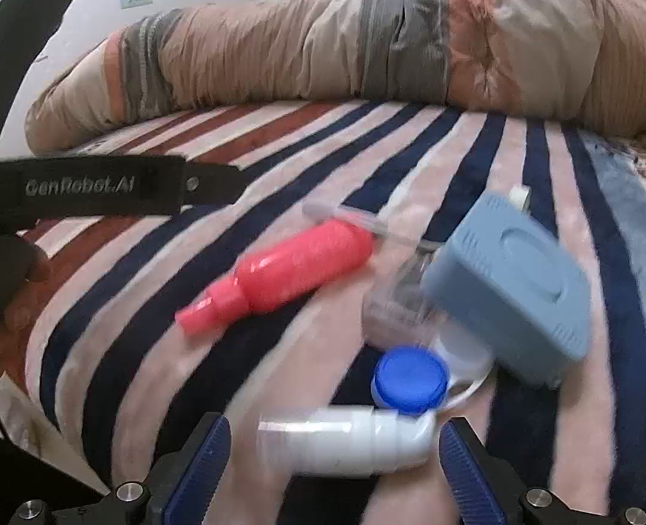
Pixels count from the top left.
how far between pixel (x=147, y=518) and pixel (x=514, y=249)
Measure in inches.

6.6

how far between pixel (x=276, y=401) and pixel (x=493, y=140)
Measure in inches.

16.9

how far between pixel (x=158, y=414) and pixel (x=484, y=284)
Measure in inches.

6.2

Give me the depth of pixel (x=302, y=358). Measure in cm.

16.9

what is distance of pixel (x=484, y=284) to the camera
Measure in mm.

132

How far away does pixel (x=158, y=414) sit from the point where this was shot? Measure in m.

0.154

